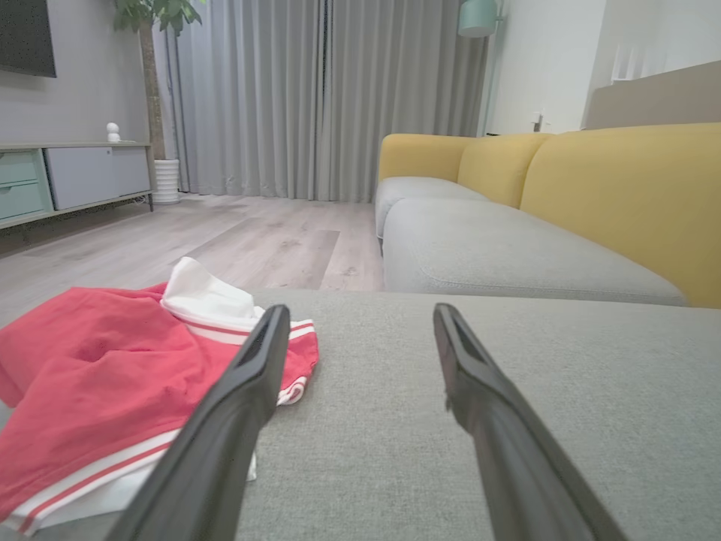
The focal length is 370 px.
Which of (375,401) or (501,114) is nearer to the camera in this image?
(375,401)

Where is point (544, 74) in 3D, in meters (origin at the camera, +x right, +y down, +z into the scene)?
(1.093, -1.161, 2.193)

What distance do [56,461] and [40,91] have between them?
2858 mm

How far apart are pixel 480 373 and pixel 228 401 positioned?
5.2 centimetres

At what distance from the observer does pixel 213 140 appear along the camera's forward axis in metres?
3.663

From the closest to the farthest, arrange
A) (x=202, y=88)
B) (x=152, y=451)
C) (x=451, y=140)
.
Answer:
1. (x=152, y=451)
2. (x=451, y=140)
3. (x=202, y=88)

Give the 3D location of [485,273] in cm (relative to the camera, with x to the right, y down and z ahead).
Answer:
(24.1, 0.6, 70.8)

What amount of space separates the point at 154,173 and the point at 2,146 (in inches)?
48.75

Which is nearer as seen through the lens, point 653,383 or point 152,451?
point 152,451

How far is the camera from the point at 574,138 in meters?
1.346

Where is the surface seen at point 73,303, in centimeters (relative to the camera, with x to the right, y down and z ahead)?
(-21.5, 2.4, 26.8)

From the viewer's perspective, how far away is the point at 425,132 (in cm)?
361.7

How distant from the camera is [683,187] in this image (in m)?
0.799

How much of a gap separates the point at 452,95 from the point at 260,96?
71.60 inches

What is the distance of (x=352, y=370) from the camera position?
311mm

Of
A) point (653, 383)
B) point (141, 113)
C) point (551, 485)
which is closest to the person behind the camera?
point (551, 485)

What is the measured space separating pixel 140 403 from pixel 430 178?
8.567 ft

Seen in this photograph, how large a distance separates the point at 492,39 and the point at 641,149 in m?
2.939

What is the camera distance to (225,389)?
71mm

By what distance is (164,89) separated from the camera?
348.1cm

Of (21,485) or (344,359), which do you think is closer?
(21,485)

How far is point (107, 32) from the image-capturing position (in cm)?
263.5

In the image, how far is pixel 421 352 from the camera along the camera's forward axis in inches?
13.39
